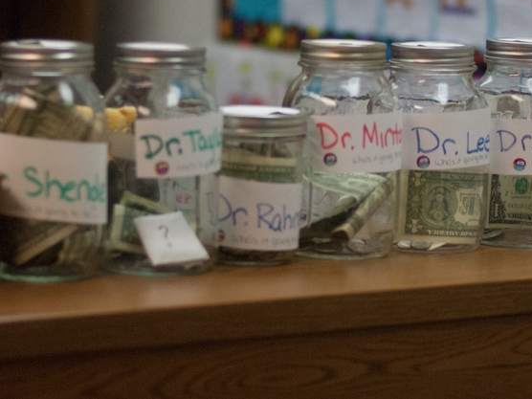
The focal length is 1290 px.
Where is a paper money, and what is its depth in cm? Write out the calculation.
Position in the image: (443, 207)
Opposite edges: (400, 217), (483, 197)
Size in the image = sqrt((483 - 400)**2 + (217 - 197)**2) = 85 px
Actual size ~ 7.3 cm
Distance = focal length * actual size / size in the image = 1290 * 7.3 / 85 = 110.8 cm
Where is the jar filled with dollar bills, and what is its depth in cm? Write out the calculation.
Position in the image: (163, 161)
Opposite edges: (161, 42), (163, 274)
Size in the image = sqrt((163 - 161)**2 + (274 - 42)**2) = 232 px
Actual size ~ 18.1 cm
Distance = focal length * actual size / size in the image = 1290 * 18.1 / 232 = 100.6 cm
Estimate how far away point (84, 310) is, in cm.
90.4
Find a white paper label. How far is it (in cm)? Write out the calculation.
Position in the image: (357, 143)
Opposite edges: (311, 145), (400, 140)
Size in the image = sqrt((400 - 311)**2 + (145 - 140)**2) = 89 px
Actual size ~ 7.3 cm
Distance = focal length * actual size / size in the image = 1290 * 7.3 / 89 = 105.8 cm
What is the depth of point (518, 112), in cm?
113.5
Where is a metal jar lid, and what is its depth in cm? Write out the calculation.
Position in the image: (161, 55)
Opposite edges: (118, 53), (206, 57)
Size in the image = sqrt((206 - 118)**2 + (57 - 53)**2) = 88 px
Actual size ~ 6.8 cm
Distance = focal length * actual size / size in the image = 1290 * 6.8 / 88 = 99.7 cm
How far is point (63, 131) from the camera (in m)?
0.959
